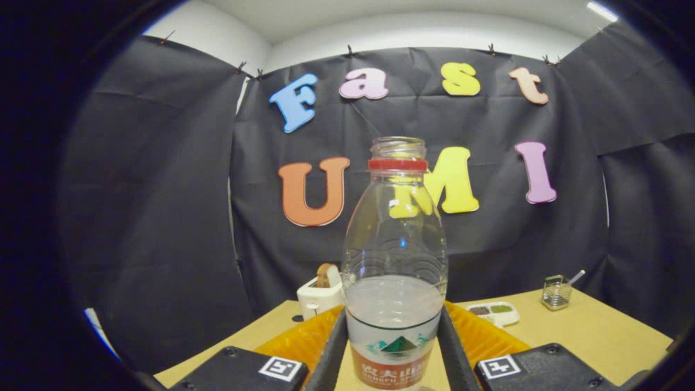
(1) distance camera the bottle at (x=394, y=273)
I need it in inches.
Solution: 3.7 inches.
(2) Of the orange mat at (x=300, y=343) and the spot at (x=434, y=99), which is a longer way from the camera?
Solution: The spot at (x=434, y=99).
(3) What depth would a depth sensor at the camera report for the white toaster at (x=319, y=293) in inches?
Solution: 21.7 inches.
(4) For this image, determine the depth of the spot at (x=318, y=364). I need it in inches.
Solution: 2.8 inches.
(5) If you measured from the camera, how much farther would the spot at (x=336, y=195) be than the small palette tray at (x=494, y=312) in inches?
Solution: 16.2 inches.
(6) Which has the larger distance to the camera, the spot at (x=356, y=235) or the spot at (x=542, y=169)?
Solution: The spot at (x=542, y=169).
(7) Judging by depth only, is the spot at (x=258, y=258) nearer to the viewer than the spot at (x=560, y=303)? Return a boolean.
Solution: False
